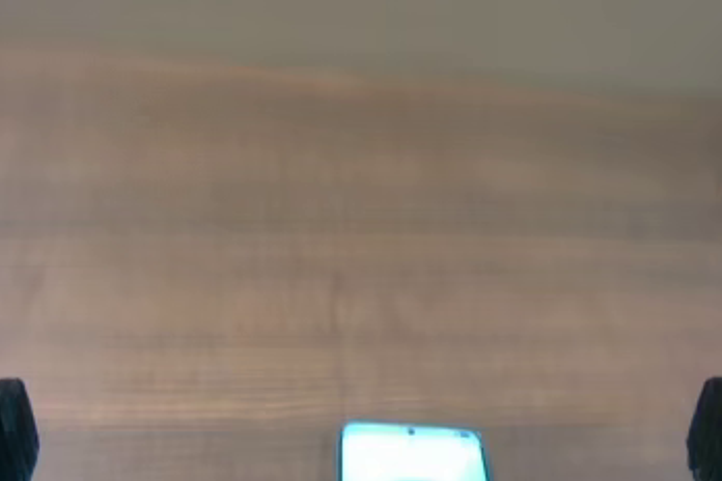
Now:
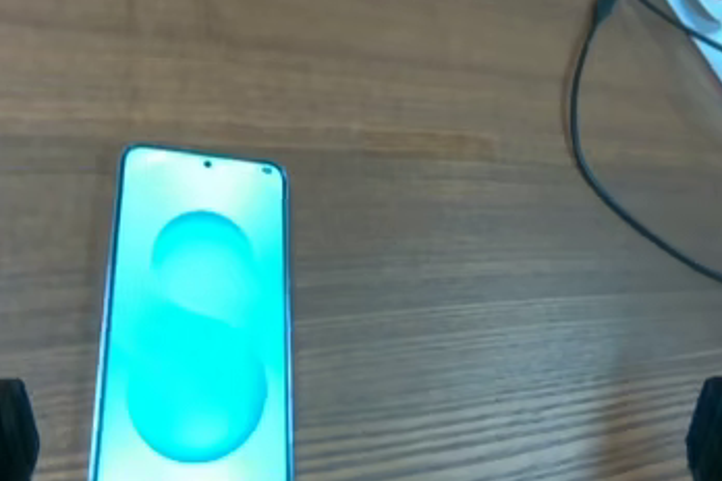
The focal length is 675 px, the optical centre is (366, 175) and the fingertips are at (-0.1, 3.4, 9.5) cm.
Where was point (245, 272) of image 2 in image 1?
out of view
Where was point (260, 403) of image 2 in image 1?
out of view
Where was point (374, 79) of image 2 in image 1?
[547, 359]
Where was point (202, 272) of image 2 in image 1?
out of view
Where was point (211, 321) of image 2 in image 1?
out of view
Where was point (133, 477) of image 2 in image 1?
out of view
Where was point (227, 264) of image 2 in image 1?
out of view
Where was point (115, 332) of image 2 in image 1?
out of view
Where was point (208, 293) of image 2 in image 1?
out of view
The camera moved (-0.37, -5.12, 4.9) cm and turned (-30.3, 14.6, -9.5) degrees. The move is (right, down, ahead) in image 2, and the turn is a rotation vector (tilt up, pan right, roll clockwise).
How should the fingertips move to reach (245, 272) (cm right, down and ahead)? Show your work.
Same point in image 1: out of view, so can't triangulate
Depth ≈ 26.9 cm
Right of the camera = (x - centre x) * depth / focal length = (245 - 366) * 26.9 / 675 = -4.8 cm
Down from the camera = (y - centre y) * depth / focal length = (272 - 175) * 26.9 / 675 = 3.9 cm
Offset = (right, down, depth) - fingertips = (-4.8, 3.9, 26.9) - (-0.1, 3.4, 9.5) = (-4.7, 0.5, 17.4) cm
Between the fingers? no
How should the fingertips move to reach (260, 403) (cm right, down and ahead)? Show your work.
Same point in image 1: out of view, so can't triangulate
Depth ≈ 25.1 cm
Right of the camera = (x - centre x) * depth / focal length = (260 - 366) * 25.1 / 675 = -3.9 cm
Down from the camera = (y - centre y) * depth / focal length = (403 - 175) * 25.1 / 675 = 8.5 cm
Offset = (right, down, depth) - fingertips = (-3.9, 8.5, 25.1) - (-0.1, 3.4, 9.5) = (-3.8, 5.1, 15.6) cm
Between the fingers? no
